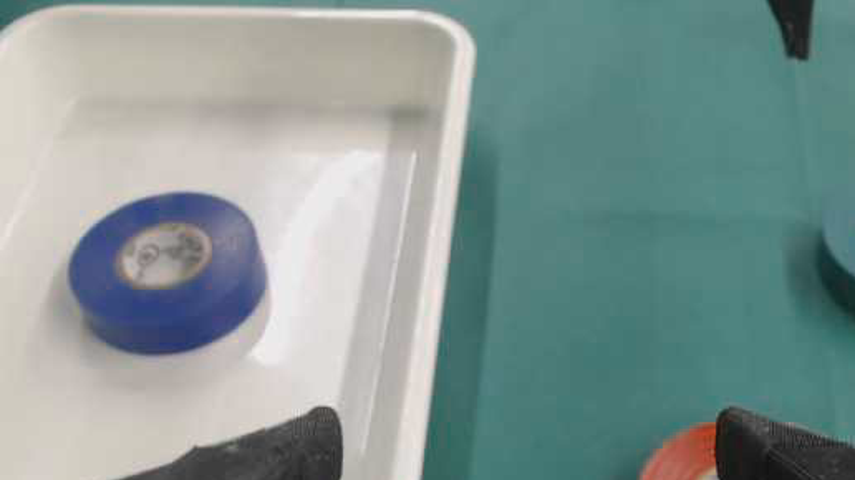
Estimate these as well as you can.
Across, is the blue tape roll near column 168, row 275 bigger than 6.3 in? no
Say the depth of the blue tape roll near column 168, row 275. 0.436 m.
